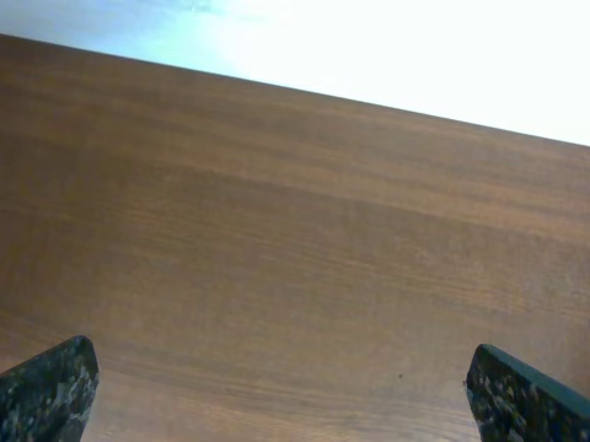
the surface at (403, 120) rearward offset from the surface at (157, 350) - 3.9 inches
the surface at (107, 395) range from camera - 17.9 inches
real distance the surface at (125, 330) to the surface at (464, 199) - 18.3 inches
